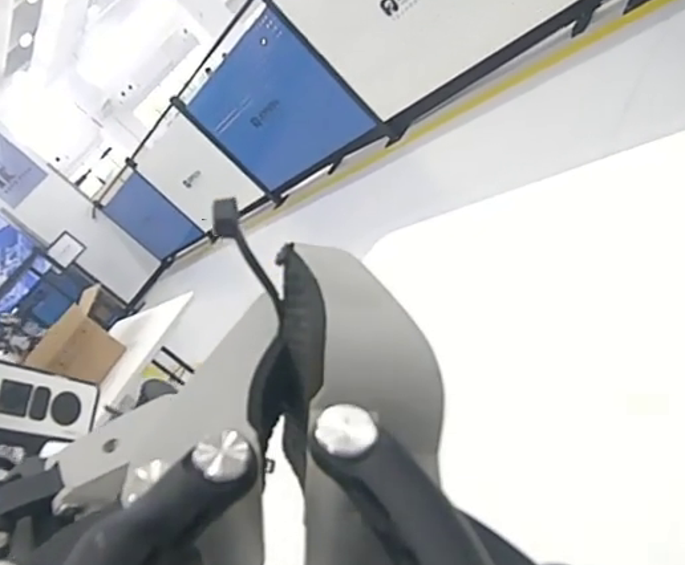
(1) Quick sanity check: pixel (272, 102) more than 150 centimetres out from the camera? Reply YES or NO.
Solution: YES
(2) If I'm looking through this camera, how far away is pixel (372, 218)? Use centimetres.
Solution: about 266 centimetres
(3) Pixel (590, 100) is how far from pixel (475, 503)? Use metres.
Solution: about 1.91 metres
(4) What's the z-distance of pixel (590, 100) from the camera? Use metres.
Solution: about 2.00 metres
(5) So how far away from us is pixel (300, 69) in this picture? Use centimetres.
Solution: about 321 centimetres
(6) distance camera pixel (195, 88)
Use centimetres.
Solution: about 367 centimetres
